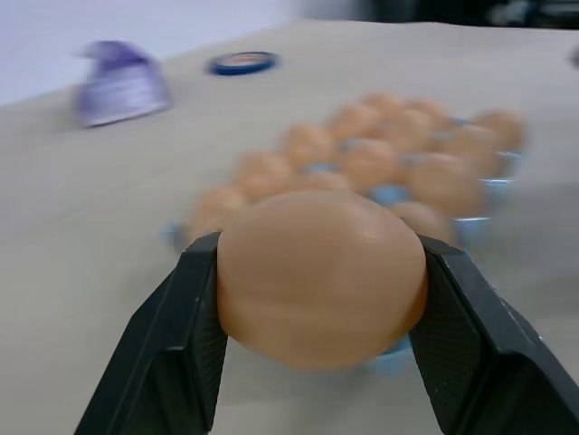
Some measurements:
<question>Any idea how far the surface at column 470, row 298 is from the surface at column 474, row 144, in m? Just the number.</question>
<answer>0.202</answer>
<question>Tell me the distance from the viewpoint to the surface at column 450, row 301. (Unit: m) Just the number.</question>
<answer>0.068</answer>
<question>The surface at column 341, row 359 and the surface at column 474, row 144: how much farther off is the second one, in m? Just the number.</question>
<answer>0.161</answer>
<question>Need to know the nearer one: the surface at column 486, row 147 or the surface at column 470, row 298.</question>
<answer>surface at column 470, row 298</answer>
<question>Depth of the surface at column 348, row 154 from the viewer, in m? Just the number.</question>
<answer>0.224</answer>
<question>Give an estimate of the distance between the surface at column 348, row 154 and the surface at column 341, row 166. (Unit: m) Just the number.</question>
<answer>0.009</answer>
<question>Distance of the surface at column 341, row 359 relative to the surface at column 450, row 301, in m? Just the number.</question>
<answer>0.025</answer>
